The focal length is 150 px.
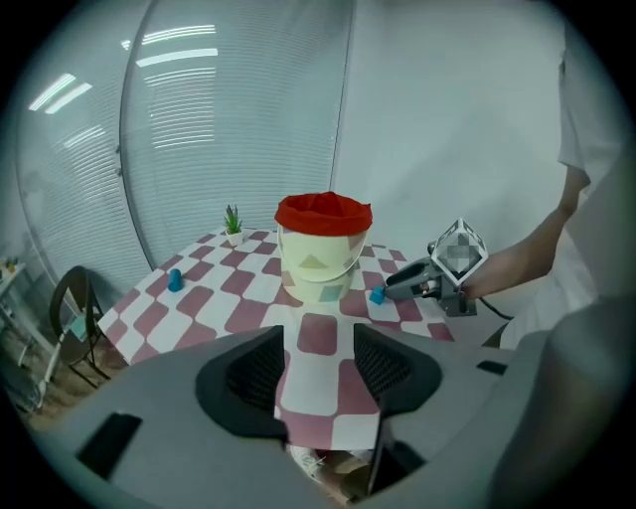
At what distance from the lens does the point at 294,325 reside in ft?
0.876

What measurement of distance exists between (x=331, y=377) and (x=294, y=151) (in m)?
0.870

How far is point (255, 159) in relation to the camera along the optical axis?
2.044 feet

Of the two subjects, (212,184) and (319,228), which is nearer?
(319,228)

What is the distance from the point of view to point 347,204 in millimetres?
341

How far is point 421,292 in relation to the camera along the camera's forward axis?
23.4 centimetres

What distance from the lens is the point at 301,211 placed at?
35.1 centimetres

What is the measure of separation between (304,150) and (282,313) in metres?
0.771

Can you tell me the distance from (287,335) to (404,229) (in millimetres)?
800

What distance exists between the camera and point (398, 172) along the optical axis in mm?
727

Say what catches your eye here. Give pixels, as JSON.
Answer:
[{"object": "block", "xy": [176, 281]}]

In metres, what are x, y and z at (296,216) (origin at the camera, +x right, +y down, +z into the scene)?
(-0.033, -0.059, 0.227)

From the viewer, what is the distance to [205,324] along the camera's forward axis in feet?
0.761

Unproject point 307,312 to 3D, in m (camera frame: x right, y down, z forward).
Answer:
(-0.021, 0.120, 0.297)

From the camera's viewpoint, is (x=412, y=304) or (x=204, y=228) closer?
(x=412, y=304)

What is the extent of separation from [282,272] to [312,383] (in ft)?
0.724

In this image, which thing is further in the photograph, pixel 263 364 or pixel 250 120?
pixel 250 120

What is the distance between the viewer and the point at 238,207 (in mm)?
704
